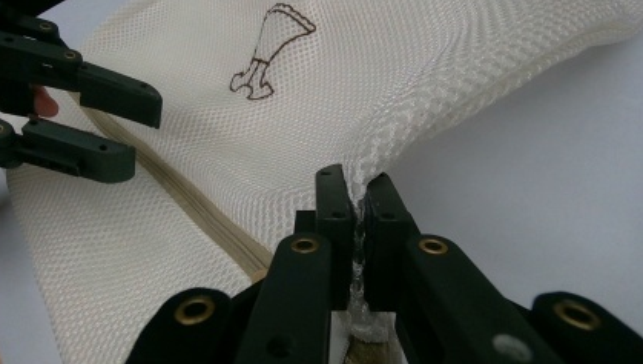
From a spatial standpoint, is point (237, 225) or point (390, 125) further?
point (237, 225)

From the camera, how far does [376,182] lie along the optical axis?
0.097 m

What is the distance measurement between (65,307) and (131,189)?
6.8 cm

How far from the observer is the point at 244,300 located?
0.216 ft

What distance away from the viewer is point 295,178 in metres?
0.185

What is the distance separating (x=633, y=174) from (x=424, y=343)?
16.3 centimetres

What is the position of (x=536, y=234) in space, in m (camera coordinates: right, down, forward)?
(0.099, 0.024, 0.153)

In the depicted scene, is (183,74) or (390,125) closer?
(390,125)

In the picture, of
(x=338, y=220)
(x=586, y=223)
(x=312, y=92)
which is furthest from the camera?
(x=312, y=92)

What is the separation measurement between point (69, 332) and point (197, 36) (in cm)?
23.3

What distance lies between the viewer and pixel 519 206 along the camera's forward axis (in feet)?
0.530

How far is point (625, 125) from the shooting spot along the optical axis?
17.4 centimetres

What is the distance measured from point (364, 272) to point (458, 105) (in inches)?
2.59

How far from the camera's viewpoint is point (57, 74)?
163 mm

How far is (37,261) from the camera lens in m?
0.173

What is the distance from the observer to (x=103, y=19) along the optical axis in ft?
1.193

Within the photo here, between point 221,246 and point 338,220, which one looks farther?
point 221,246

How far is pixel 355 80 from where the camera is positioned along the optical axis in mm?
209

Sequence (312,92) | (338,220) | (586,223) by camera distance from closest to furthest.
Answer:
(338,220) < (586,223) < (312,92)

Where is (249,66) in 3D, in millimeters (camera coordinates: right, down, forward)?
(-53, -84, 244)

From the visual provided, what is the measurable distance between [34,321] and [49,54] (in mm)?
142

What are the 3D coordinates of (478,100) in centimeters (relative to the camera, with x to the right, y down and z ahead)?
(5.5, -2.9, 11.7)

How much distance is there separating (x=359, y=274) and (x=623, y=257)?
130mm
